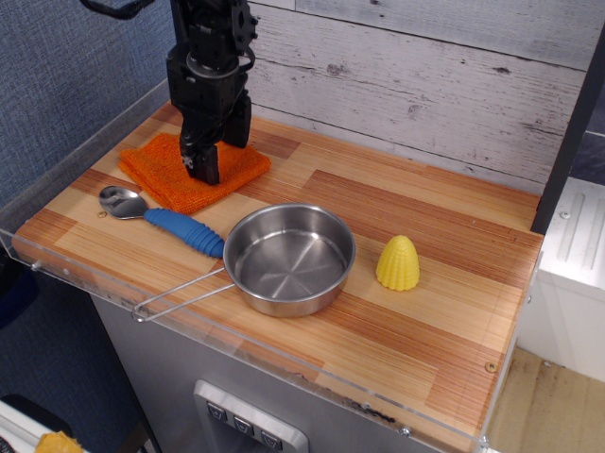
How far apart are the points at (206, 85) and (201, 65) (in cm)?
1.6
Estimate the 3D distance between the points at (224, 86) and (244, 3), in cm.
7.1
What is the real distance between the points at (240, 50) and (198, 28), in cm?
3.5
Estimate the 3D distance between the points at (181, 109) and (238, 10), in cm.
10.5
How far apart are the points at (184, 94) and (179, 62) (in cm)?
3.1
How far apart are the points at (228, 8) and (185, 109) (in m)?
0.108
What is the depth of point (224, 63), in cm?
43.7
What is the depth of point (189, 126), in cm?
46.5
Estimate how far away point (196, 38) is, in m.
0.427
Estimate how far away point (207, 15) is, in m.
0.427
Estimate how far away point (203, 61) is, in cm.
44.1
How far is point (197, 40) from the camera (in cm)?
42.8
